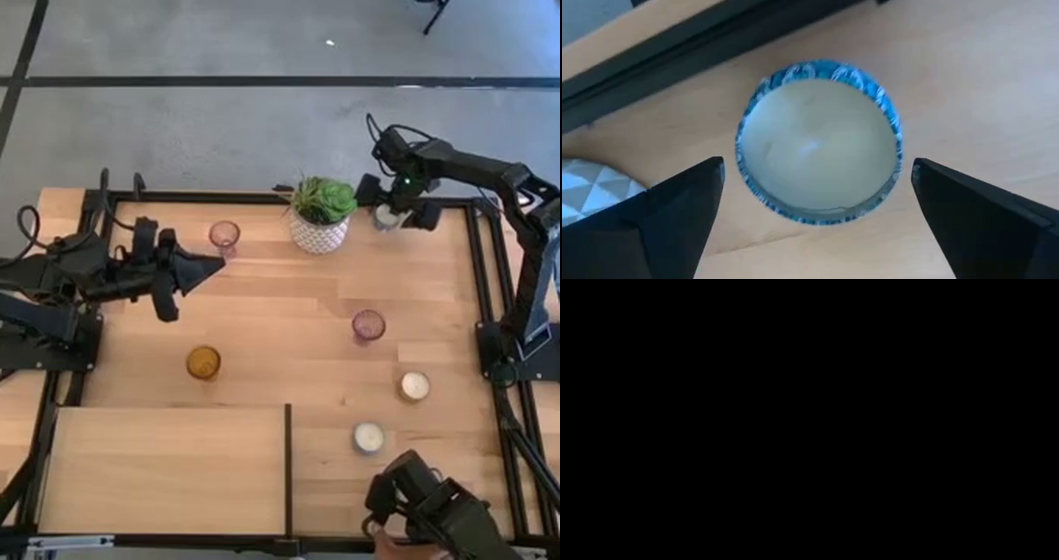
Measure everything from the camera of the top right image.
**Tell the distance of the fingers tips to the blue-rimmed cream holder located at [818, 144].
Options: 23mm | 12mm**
12mm

